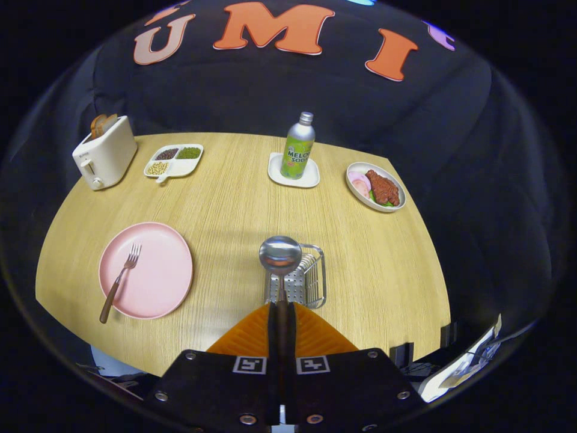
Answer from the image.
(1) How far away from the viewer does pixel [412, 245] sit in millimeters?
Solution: 411 mm
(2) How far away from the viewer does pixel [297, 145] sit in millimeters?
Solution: 392 mm
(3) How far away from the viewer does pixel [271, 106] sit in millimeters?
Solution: 604 mm
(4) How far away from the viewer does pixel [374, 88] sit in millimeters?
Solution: 499 mm
